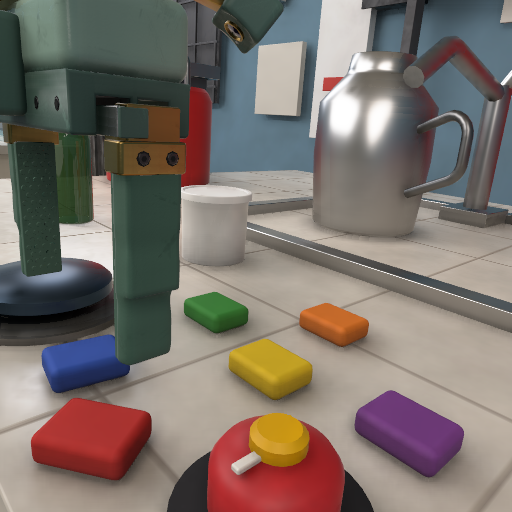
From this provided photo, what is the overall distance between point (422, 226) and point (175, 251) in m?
0.814

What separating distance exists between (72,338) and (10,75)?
24.6cm

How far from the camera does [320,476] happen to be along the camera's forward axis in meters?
0.183

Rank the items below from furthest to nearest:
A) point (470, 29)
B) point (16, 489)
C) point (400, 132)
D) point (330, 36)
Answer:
point (330, 36), point (470, 29), point (400, 132), point (16, 489)

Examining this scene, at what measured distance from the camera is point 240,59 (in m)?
2.620

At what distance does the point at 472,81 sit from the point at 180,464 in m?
0.848

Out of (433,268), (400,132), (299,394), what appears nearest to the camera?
(299,394)

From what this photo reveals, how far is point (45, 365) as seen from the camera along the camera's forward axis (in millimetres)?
300

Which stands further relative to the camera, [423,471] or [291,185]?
[291,185]

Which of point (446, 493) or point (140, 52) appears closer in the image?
point (140, 52)

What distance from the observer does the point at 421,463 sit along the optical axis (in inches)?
9.42

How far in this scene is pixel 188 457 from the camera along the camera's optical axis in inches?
9.64

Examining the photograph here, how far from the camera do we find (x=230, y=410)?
0.942 ft

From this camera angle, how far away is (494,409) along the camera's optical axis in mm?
307

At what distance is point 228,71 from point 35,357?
2.664 meters

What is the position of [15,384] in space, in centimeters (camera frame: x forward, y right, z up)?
(29.9, -16.1, -8.6)

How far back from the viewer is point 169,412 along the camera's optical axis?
281mm

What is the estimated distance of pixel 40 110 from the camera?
0.527ft

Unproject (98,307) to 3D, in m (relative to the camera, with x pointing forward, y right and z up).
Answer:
(0.400, -0.141, -0.046)

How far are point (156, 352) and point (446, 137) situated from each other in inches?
74.35

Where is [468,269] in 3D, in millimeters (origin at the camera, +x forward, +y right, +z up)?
(626, 298, -19)

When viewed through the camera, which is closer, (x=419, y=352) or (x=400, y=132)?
(x=419, y=352)

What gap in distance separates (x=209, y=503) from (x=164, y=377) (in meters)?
0.135
